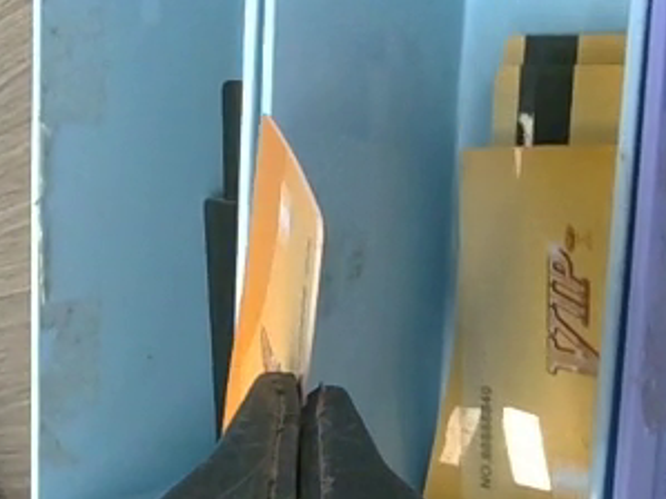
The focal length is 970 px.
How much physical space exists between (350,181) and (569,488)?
85 millimetres

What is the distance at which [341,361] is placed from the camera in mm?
210

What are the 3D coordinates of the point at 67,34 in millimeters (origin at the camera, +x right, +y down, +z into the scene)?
(-64, -52, 235)

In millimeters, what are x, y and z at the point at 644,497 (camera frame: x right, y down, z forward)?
(49, 39, 151)

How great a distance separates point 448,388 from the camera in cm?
23.1

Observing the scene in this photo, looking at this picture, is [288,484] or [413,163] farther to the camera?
[413,163]

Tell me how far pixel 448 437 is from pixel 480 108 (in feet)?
0.262

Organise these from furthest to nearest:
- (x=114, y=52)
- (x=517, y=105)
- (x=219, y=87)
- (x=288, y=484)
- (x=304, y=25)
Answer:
(x=219, y=87), (x=114, y=52), (x=517, y=105), (x=304, y=25), (x=288, y=484)

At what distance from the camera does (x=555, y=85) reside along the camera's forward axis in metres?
0.215

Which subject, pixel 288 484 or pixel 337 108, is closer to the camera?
pixel 288 484

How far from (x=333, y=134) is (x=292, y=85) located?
1.6 centimetres

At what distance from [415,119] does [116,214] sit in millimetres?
82

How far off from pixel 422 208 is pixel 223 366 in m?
0.083

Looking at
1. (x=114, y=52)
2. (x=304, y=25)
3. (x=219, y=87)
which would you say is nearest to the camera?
(x=304, y=25)

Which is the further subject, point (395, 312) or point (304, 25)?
point (395, 312)

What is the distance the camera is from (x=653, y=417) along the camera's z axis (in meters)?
0.150

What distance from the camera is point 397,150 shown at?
220 millimetres

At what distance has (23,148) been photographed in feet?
1.166

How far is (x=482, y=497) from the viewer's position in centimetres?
22.8

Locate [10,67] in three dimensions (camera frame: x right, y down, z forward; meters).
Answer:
(-0.119, -0.067, 0.357)

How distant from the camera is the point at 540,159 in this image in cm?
21.5

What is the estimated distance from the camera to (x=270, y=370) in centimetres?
14.3

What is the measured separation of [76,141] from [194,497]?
16.1 cm
